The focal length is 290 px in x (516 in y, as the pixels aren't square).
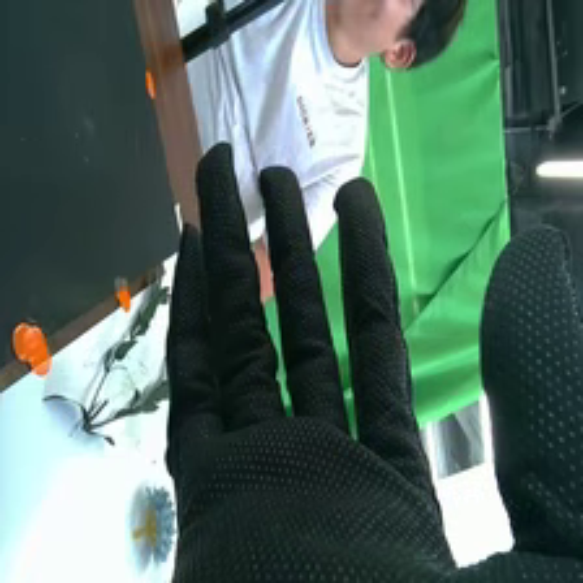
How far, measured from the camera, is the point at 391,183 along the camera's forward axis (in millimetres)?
1529

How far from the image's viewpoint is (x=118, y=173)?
274 millimetres

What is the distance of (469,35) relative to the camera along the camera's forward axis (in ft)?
4.777

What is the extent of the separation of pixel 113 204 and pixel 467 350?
1685 mm

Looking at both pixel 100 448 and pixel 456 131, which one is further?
pixel 456 131

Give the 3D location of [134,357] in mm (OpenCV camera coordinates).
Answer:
(-143, 34, 262)

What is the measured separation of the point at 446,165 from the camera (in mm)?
1505

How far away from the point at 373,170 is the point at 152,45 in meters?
1.312

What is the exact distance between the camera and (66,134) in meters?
0.221

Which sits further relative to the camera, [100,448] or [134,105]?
[134,105]

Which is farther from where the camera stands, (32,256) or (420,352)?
(420,352)

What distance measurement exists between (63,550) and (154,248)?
0.183 metres

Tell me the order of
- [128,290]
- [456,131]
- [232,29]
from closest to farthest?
1. [128,290]
2. [232,29]
3. [456,131]

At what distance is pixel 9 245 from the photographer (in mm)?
170

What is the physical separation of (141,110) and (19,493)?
0.247 meters

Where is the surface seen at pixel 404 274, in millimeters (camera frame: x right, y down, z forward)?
(580, -44, 1544)

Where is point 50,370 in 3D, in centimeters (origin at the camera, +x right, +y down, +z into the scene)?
(-15.4, 2.9, 18.4)

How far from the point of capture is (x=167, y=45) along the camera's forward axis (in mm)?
429

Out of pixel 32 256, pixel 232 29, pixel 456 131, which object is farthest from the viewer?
pixel 456 131

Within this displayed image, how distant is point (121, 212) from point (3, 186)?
0.330ft

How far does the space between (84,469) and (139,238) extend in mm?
138

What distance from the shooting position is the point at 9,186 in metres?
0.175

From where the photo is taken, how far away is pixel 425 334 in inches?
61.32
